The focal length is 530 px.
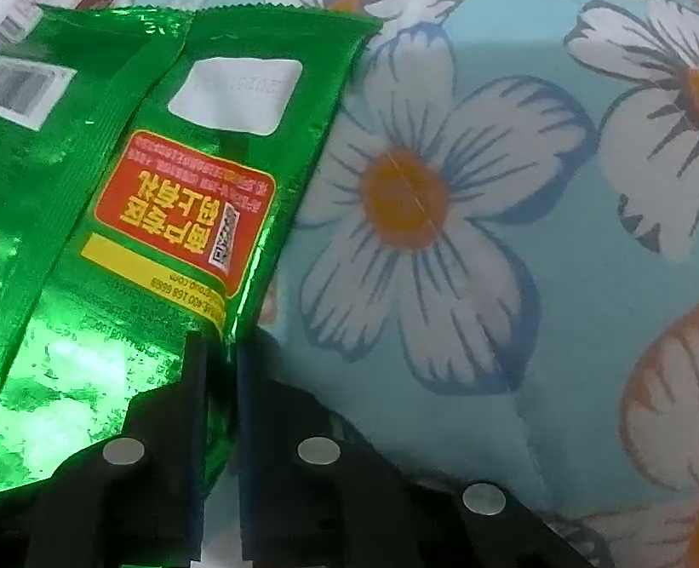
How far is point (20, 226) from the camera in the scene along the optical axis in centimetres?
13.0

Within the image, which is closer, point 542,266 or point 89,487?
point 89,487

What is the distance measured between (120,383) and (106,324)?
0.053ft

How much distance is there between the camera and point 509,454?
0.09m

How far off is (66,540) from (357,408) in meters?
0.06

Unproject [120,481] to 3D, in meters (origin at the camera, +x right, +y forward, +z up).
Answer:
(-0.035, 0.074, -0.033)

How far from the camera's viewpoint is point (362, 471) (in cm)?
8.0

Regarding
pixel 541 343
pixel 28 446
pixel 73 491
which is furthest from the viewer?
pixel 28 446

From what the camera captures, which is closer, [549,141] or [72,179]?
[549,141]

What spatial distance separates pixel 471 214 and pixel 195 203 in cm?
6.9

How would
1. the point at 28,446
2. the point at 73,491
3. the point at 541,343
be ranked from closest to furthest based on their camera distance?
the point at 73,491, the point at 541,343, the point at 28,446

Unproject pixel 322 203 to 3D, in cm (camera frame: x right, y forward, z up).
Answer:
(-0.6, 12.2, 1.9)

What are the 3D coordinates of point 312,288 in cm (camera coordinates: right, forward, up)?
(-0.8, 11.8, -0.1)

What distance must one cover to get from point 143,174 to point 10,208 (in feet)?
0.15

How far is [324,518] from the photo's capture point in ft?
0.25

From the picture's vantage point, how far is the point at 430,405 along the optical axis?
0.10m

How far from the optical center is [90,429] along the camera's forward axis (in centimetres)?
11.9

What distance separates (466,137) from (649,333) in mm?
54

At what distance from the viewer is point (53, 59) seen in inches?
5.90

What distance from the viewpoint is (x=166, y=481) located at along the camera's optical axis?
0.08m

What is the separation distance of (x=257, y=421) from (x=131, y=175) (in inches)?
3.15

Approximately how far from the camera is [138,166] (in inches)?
5.21
